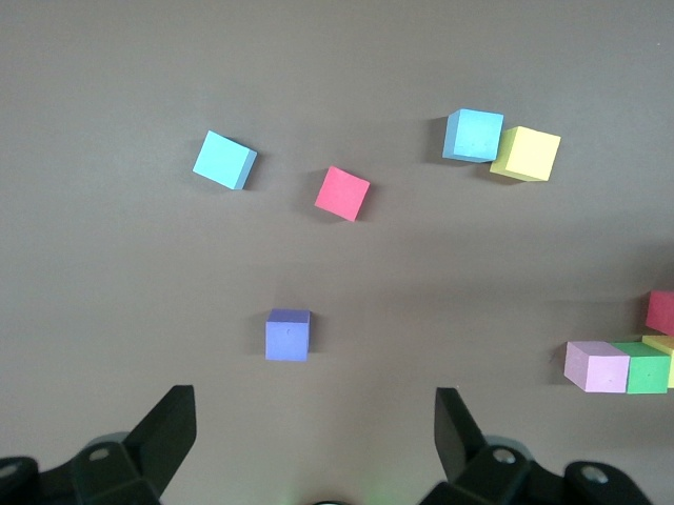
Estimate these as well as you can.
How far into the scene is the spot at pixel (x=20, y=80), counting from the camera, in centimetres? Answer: 58 centimetres.
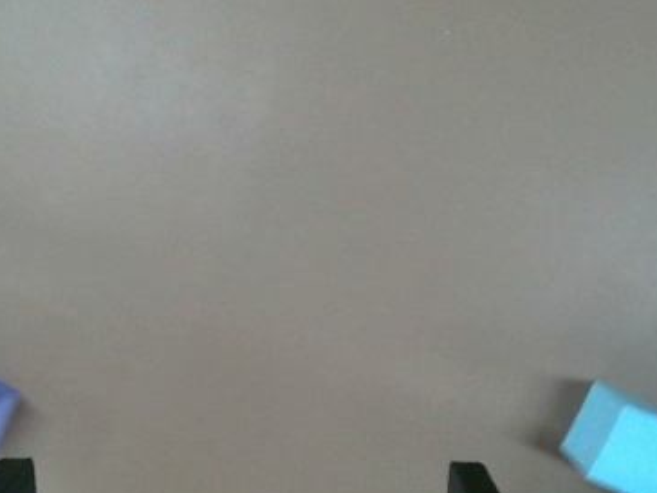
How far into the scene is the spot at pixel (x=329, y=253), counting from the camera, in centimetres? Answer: 55 centimetres.
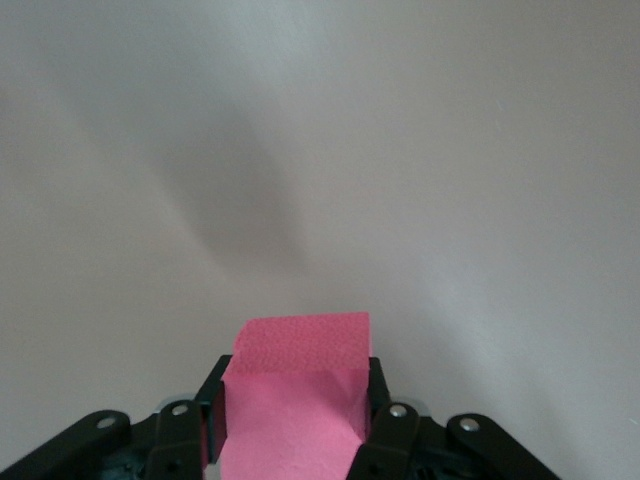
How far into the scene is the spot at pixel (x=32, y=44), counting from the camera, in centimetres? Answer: 29 centimetres.
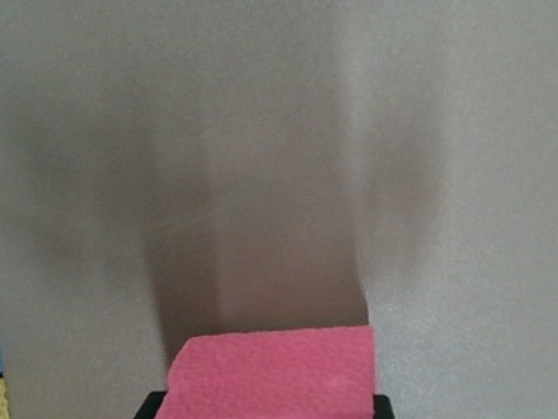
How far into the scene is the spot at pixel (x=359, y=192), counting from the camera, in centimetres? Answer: 18 centimetres.
